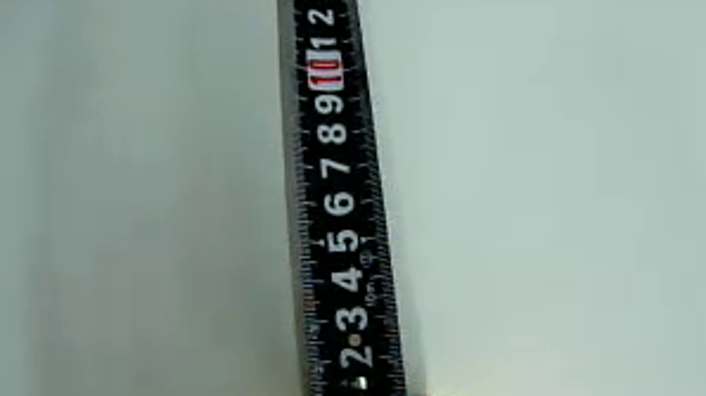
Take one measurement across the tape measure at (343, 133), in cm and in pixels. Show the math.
Actual size ≈ 2.2 cm
Edge pixels: (289, 140), (373, 130)
Size in pixels = √((373 − 289)² + (140 − 130)²) = 85 px
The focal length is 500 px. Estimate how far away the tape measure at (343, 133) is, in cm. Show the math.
Depth = focal length × actual size / size in pixels = 500 × 2.2 / 85 = 12.9 cm
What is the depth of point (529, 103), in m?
0.15
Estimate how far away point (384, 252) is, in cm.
12.0
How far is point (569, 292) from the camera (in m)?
0.13
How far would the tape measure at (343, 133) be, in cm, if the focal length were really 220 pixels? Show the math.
Depth = focal length × actual size / size in pixels = 220 × 2.2 / 85 = 5.7 cm
